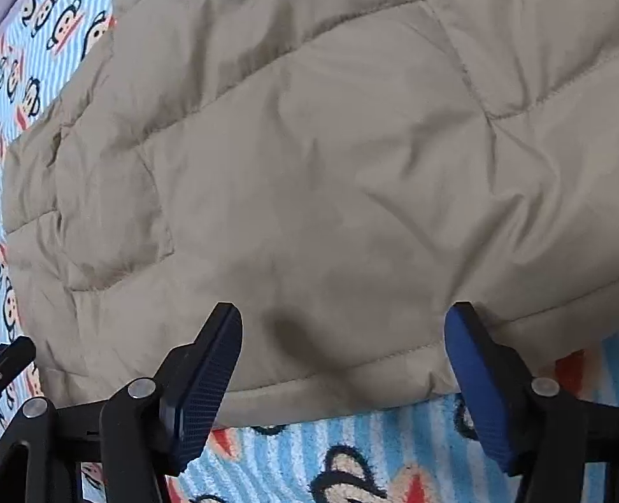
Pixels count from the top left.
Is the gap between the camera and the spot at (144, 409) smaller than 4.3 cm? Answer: No
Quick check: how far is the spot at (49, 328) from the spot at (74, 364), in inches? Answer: 1.5
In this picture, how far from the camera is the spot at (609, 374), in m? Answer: 0.119
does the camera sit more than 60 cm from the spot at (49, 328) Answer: No
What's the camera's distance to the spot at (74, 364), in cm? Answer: 24.8
